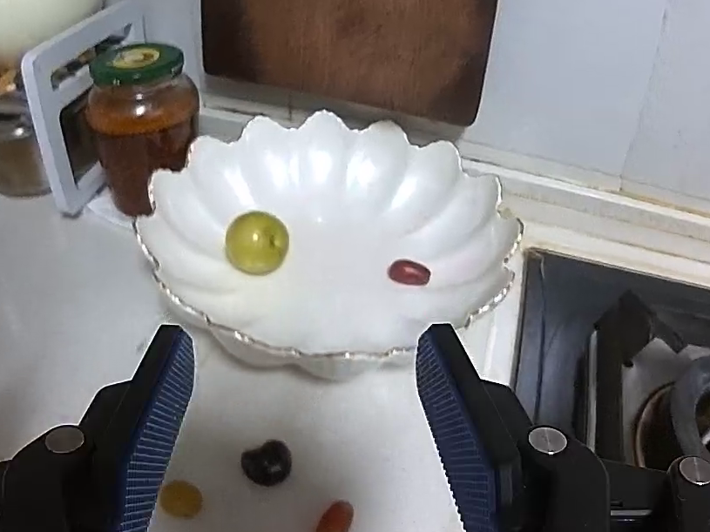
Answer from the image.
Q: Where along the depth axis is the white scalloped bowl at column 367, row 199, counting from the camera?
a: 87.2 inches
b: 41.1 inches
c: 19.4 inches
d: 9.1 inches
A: c: 19.4 inches
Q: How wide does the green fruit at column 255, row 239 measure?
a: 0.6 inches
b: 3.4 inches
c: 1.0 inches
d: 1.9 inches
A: d: 1.9 inches
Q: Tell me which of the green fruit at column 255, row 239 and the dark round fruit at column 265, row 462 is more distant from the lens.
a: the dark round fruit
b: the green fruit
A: b: the green fruit
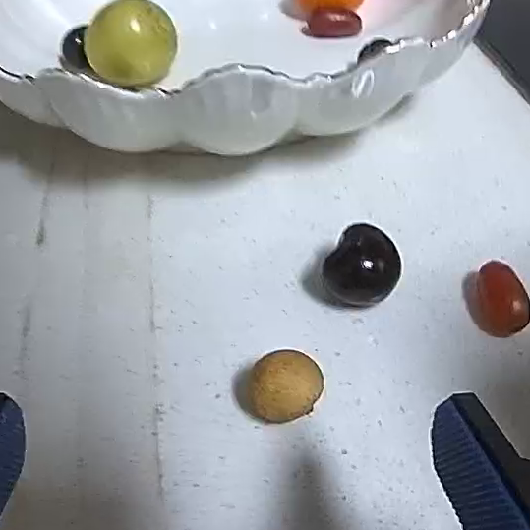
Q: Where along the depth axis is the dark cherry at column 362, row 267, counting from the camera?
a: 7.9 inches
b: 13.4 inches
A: a: 7.9 inches
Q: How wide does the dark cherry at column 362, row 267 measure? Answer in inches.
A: 1.0 inches
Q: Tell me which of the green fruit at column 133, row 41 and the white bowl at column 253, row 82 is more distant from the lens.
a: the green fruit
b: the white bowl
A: a: the green fruit
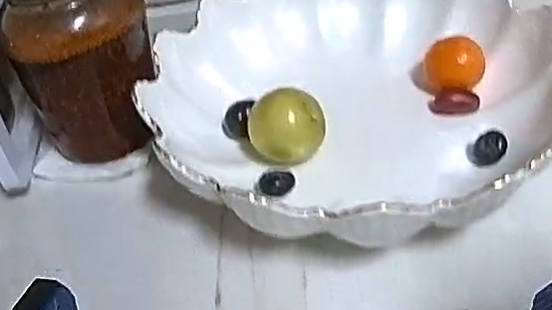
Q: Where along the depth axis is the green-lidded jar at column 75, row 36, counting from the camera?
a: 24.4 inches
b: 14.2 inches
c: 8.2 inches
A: b: 14.2 inches
